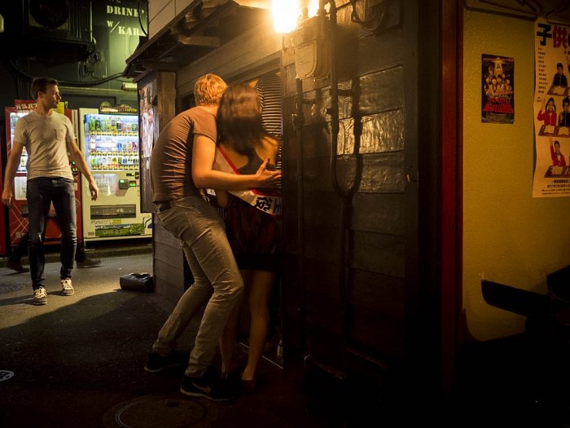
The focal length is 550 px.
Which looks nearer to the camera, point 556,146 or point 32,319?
point 556,146

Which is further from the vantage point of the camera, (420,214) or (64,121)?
(64,121)

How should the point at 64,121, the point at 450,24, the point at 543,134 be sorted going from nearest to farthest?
the point at 450,24
the point at 543,134
the point at 64,121

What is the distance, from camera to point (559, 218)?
331 centimetres

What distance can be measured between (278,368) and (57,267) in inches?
233

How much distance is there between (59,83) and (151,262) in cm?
514

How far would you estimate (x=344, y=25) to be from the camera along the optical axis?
3.17 metres

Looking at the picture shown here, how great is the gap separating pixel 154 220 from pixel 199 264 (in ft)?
11.3

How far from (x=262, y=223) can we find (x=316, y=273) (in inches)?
20.9

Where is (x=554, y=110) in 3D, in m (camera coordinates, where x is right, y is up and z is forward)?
(1.57, 0.60, 3.20)

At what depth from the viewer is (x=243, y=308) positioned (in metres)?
4.79

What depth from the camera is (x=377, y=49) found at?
2930mm

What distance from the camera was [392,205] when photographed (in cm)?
286

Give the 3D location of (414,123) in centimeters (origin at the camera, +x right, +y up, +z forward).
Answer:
(62, 43, 263)

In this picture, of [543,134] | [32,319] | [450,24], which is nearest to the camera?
[450,24]

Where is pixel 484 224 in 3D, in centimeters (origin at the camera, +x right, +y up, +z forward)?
(107, -6, 295)

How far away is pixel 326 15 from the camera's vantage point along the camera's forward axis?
3205mm

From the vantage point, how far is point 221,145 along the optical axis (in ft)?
11.9

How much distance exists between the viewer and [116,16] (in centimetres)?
1265

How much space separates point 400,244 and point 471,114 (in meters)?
0.76

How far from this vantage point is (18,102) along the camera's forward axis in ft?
31.9

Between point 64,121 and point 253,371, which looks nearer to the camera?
point 253,371

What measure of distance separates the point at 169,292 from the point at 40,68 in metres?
7.85
